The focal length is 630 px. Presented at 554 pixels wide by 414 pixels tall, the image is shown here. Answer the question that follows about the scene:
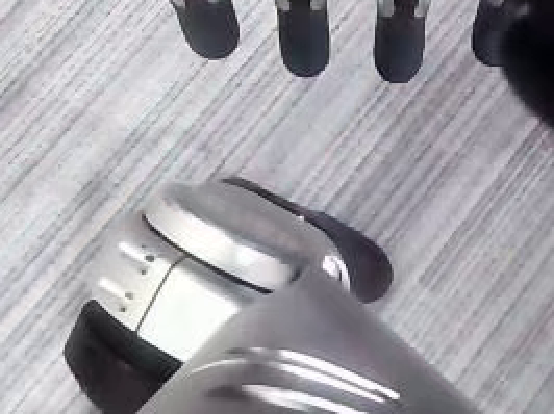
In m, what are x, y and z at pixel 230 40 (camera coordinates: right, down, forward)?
(-0.012, -0.045, 0.174)

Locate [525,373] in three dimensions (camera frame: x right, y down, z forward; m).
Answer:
(0.241, 0.162, 0.581)

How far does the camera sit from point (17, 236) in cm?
57.0

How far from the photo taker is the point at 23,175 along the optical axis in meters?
0.571

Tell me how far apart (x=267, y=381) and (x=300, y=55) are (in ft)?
0.321

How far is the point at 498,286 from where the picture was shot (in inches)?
22.94

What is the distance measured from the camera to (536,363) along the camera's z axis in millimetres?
582

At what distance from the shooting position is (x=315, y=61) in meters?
0.192

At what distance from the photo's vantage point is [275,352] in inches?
8.25

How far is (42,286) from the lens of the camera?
570 mm

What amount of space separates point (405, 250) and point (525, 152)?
15.4cm

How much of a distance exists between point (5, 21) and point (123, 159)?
14.6 cm

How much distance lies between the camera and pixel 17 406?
22.28 inches

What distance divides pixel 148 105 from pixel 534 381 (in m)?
0.443

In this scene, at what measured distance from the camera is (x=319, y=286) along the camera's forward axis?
262mm

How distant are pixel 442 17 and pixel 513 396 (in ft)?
1.220

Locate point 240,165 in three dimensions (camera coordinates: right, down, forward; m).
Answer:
(-0.031, -0.038, 0.579)
